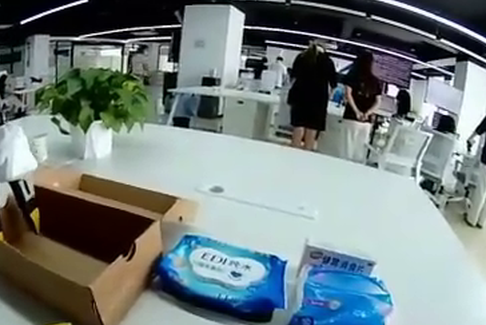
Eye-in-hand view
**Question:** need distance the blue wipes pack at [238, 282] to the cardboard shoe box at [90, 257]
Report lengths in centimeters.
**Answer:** 24.6

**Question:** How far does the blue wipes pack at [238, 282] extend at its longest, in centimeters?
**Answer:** 17.7

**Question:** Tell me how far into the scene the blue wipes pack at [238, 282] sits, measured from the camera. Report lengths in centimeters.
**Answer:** 36.5

